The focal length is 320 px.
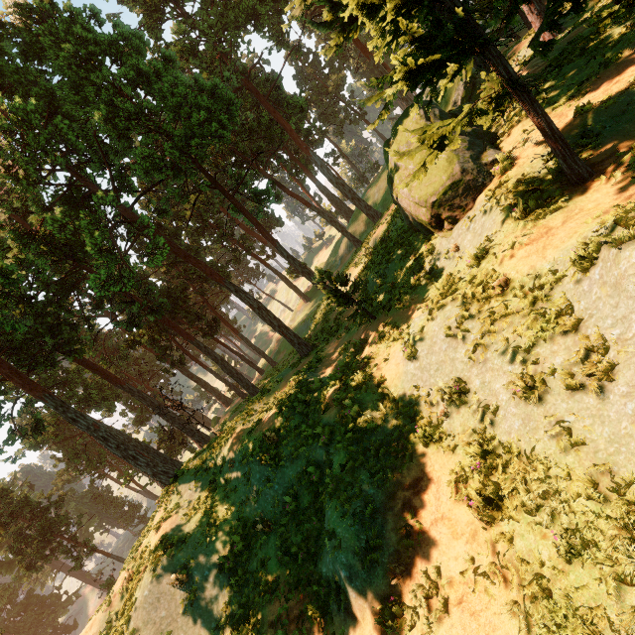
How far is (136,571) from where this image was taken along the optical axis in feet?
45.5

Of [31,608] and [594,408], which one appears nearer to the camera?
[594,408]

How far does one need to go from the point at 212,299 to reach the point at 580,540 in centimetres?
6367

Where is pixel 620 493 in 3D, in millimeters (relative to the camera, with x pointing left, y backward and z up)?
(-3979, -4168, -2312)

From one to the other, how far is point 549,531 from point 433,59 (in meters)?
7.96

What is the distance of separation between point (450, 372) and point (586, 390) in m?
3.12

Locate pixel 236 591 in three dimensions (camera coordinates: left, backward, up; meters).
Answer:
(2.84, -11.16, -9.64)

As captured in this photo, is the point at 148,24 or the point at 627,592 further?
the point at 148,24

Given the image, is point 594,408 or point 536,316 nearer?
point 594,408

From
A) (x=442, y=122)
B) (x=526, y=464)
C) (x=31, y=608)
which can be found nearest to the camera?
(x=526, y=464)

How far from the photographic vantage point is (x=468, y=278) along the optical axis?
26.8ft

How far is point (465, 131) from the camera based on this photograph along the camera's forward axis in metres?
11.7

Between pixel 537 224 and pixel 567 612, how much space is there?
7.04 metres

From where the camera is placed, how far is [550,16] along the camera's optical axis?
584cm

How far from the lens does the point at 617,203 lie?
19.3 feet

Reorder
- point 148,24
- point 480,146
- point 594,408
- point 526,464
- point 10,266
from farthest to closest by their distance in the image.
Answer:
point 148,24
point 10,266
point 480,146
point 526,464
point 594,408

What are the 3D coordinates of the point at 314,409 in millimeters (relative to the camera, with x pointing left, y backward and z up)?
(138, -12656, -3658)

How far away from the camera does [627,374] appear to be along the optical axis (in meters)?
4.40

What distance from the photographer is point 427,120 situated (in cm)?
1237

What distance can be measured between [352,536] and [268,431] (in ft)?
23.7

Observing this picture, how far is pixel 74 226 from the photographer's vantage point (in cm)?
1564

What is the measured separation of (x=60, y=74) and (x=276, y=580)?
2672 cm

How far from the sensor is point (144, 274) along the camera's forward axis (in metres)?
37.4
